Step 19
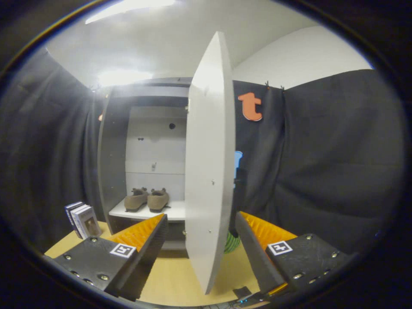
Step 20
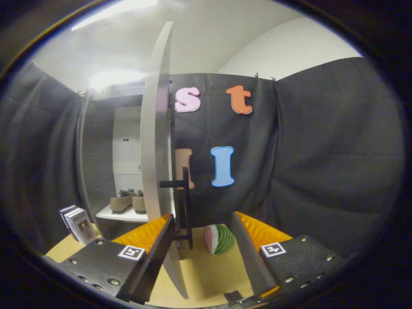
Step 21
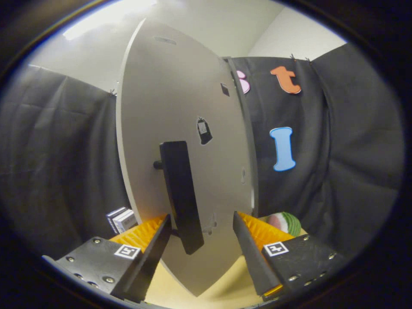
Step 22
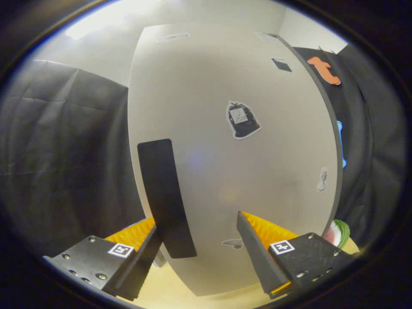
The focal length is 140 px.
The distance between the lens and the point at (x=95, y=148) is 59.5 cm.
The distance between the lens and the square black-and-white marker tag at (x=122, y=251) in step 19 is 5.5 cm.
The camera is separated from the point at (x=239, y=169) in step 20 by 97.1 cm.
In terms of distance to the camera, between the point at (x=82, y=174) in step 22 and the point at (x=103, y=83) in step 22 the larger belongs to the point at (x=103, y=83) in step 22.
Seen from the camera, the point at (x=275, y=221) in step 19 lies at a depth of 89.7 cm.
